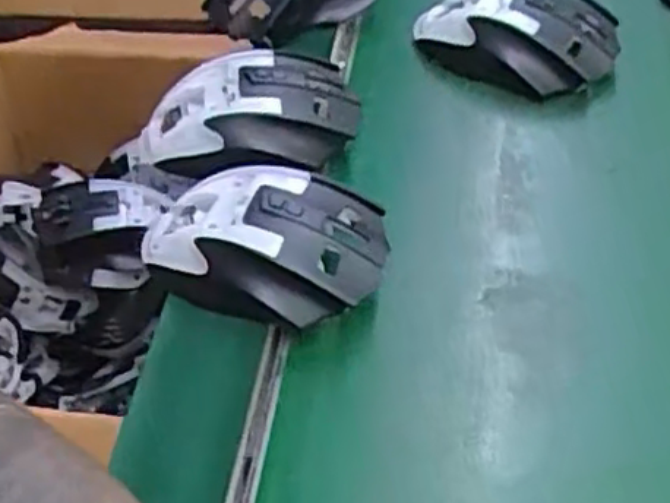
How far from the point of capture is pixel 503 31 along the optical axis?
52.9 centimetres

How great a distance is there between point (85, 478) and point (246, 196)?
0.177 meters

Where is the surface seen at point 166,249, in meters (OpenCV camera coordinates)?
(-0.078, -0.001, 0.429)

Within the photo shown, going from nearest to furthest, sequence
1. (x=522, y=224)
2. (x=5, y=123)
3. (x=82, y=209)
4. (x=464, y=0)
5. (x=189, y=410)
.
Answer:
(x=189, y=410), (x=522, y=224), (x=464, y=0), (x=82, y=209), (x=5, y=123)

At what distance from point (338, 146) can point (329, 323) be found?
10.7cm

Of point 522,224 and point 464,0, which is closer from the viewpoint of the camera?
point 522,224

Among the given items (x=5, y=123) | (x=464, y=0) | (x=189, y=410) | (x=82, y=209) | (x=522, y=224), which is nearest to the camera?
(x=189, y=410)

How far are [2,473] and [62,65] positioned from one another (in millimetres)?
601

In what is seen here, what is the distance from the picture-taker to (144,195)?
710 mm

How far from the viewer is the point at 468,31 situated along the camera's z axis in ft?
1.788

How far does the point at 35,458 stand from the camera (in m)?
0.282

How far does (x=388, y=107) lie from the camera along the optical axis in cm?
54.8

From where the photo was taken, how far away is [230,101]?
0.482 meters

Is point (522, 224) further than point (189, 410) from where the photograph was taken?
Yes

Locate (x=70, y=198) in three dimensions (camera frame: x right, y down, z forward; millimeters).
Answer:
(-199, -40, 697)

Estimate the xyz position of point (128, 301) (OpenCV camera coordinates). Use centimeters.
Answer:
(-15.9, 3.9, 71.2)

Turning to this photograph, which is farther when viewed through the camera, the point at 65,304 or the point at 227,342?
the point at 65,304

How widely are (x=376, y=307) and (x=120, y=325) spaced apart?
356 millimetres

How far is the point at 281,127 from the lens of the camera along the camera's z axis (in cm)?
47.1

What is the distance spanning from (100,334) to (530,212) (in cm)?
38.8

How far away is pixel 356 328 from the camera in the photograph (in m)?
0.415

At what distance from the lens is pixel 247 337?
16.25 inches

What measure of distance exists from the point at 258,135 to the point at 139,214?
238mm
